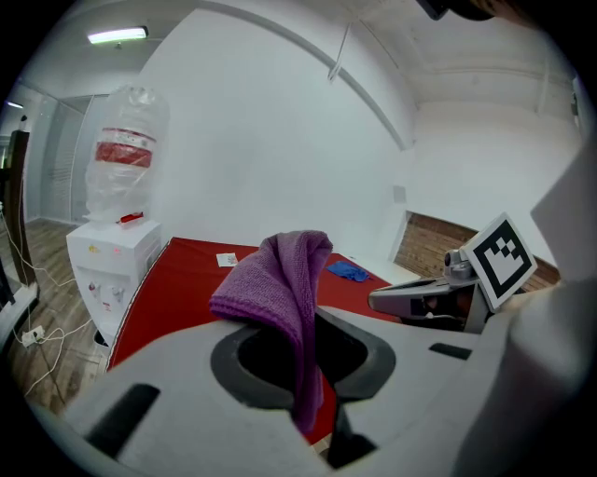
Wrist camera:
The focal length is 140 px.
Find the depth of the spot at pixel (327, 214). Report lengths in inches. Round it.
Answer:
approximately 40 in
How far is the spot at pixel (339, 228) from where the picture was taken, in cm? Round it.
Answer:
approximately 113 cm
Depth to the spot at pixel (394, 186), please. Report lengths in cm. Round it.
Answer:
approximately 142 cm
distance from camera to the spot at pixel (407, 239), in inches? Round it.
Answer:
approximately 63 in
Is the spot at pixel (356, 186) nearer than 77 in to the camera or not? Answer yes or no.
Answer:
yes
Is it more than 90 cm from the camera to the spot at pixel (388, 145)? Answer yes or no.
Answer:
yes
